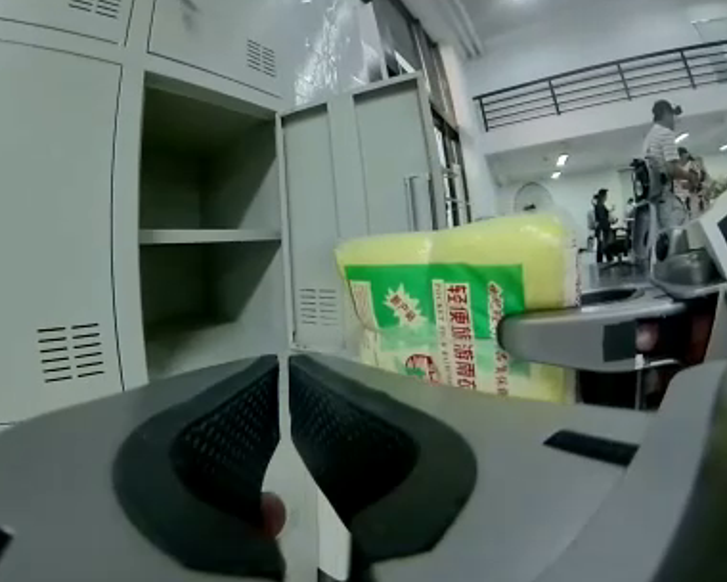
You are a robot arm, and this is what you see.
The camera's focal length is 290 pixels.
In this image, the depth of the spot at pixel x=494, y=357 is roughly 18.9 cm.
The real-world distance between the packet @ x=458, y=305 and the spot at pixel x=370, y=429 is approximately 12.7 cm.
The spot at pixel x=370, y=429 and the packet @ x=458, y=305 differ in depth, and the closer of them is the spot at pixel x=370, y=429.
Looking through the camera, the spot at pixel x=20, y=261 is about 15.1 cm away.
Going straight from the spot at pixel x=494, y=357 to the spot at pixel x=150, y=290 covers 71.1 cm.
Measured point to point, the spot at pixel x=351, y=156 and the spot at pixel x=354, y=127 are 4.5 cm apart.
